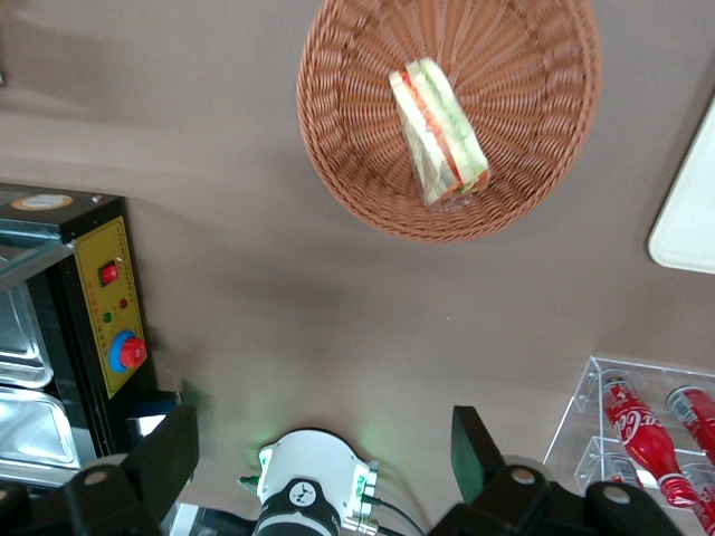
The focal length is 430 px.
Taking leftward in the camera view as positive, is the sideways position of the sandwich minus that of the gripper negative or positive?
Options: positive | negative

negative

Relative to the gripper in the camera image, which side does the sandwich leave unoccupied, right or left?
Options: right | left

left

